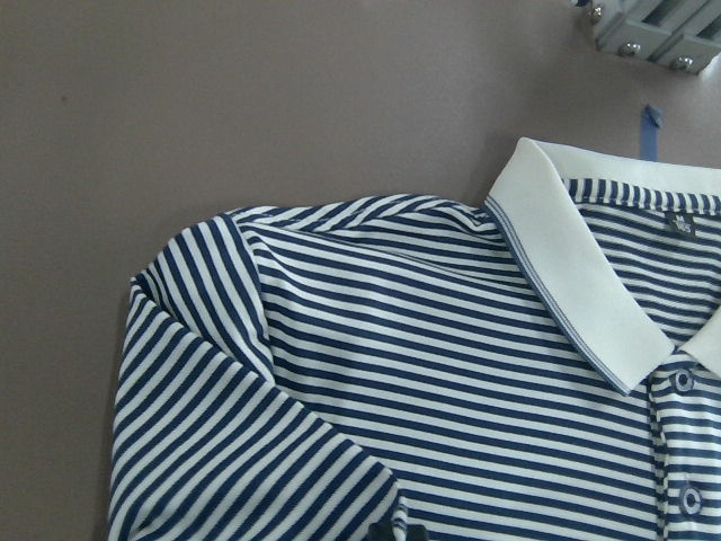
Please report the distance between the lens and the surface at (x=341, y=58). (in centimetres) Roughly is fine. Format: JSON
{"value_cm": 25}

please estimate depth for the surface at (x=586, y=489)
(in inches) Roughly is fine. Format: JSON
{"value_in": 8}

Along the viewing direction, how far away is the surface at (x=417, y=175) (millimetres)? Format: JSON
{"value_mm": 242}

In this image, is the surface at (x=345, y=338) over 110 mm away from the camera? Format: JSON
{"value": true}

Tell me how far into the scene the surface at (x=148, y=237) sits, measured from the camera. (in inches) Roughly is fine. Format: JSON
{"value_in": 8}

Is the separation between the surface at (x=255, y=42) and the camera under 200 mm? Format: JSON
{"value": false}

